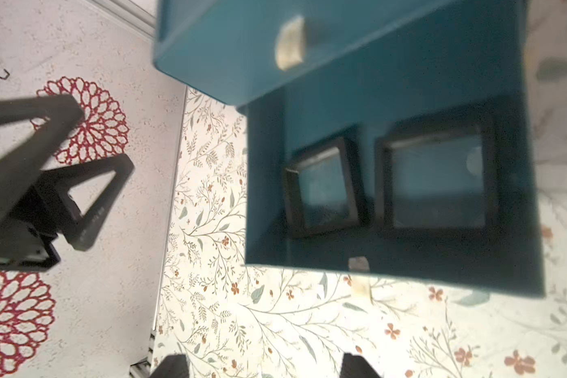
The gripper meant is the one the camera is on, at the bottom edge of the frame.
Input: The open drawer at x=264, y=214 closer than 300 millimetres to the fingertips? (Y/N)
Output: Y
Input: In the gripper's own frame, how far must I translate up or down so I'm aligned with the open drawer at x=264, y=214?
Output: down 24 millimetres
